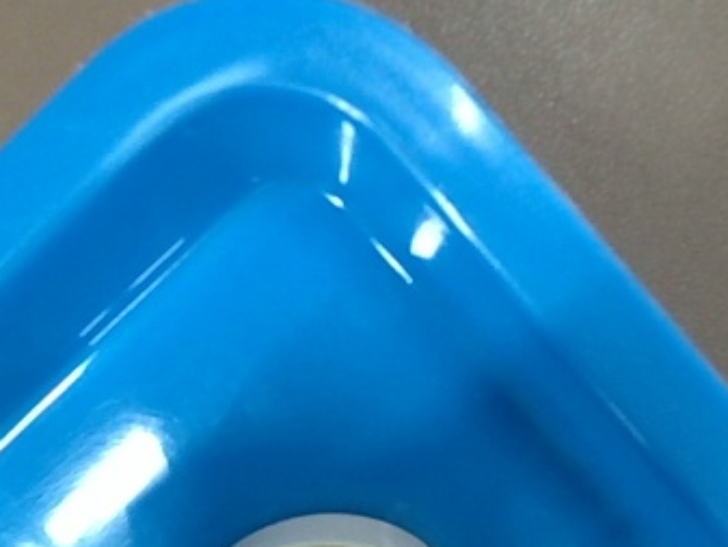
Question: In this picture, how far from the camera is the surface at (716, 145) in centimetres? Write numbers in words.
Answer: fourteen centimetres

Question: depth check: the surface at (292, 344) vs the surface at (184, 87), which is farther
Answer: the surface at (292, 344)

Question: From this vantage point, how far off is the surface at (31, 187) in centimetres? Write numbers in words.
Answer: twelve centimetres

Question: Let me check the distance from the surface at (562, 452) to the surface at (292, 344). In centimetres, please. Write numbers in words.
Answer: five centimetres

Question: What depth would a depth sensor at the camera report for the surface at (562, 452) in centimetres? Write numbers in words.
Answer: fourteen centimetres

Question: From the camera, how far is the surface at (279, 18) in centimetres? Write numbers in words.
Answer: twelve centimetres

